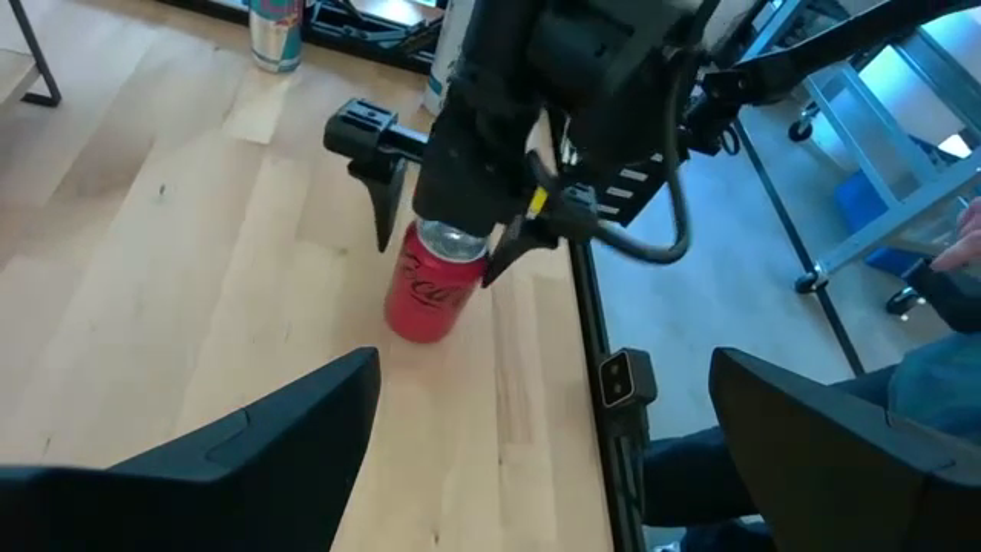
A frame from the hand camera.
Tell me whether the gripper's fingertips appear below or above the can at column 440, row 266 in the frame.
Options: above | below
below
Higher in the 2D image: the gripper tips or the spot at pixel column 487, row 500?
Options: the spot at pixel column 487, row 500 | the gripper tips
the gripper tips
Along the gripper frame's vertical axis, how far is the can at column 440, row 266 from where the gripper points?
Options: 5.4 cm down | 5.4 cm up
5.4 cm down
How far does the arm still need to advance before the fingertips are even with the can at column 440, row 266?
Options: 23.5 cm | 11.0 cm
23.5 cm
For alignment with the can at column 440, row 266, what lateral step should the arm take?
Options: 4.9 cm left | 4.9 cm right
4.9 cm left
